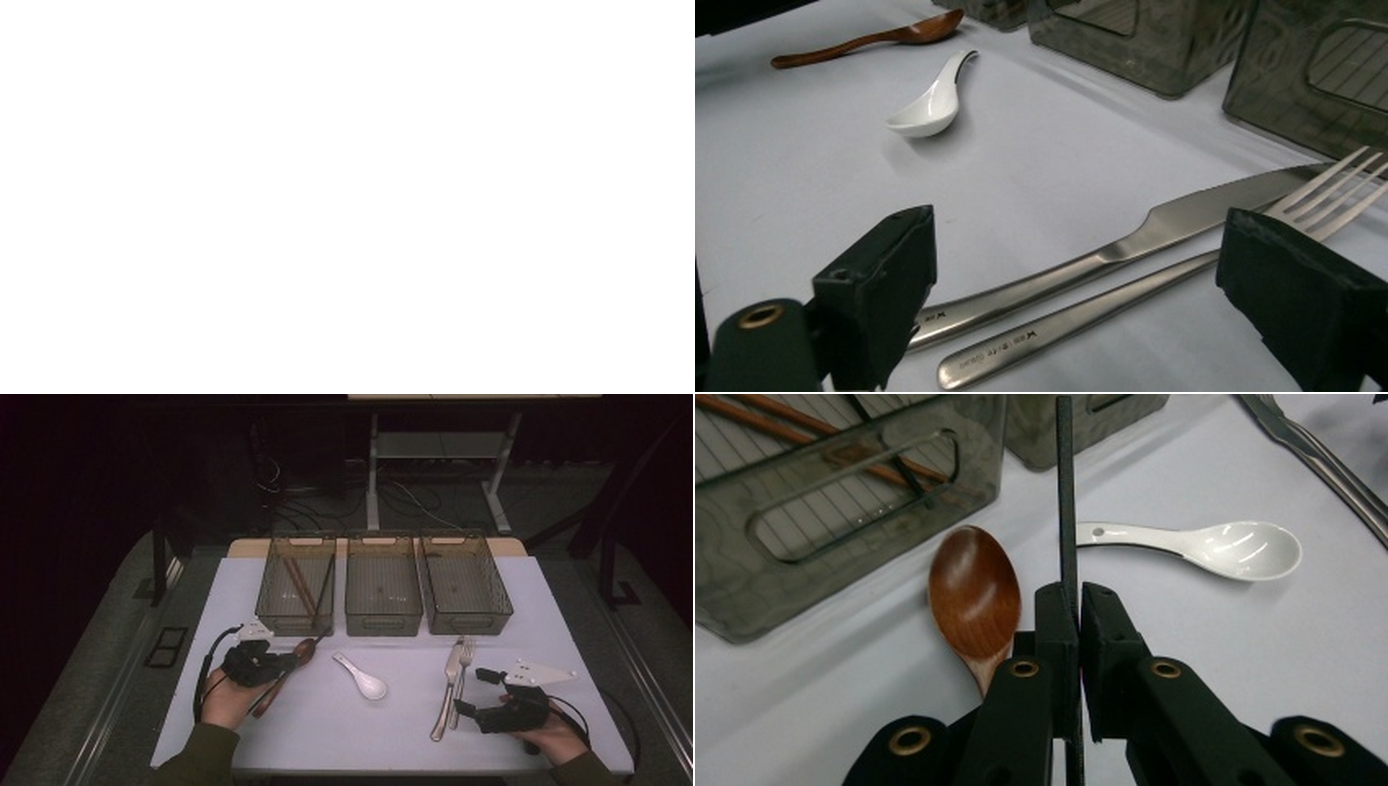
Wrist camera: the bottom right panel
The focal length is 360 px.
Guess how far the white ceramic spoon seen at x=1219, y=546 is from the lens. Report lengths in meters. 0.210
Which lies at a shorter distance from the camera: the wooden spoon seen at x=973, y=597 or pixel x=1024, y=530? wooden spoon seen at x=973, y=597
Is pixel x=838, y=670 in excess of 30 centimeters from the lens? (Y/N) N.
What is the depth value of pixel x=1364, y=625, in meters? 0.211
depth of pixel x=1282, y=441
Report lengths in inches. 11.3
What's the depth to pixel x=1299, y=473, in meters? 0.275
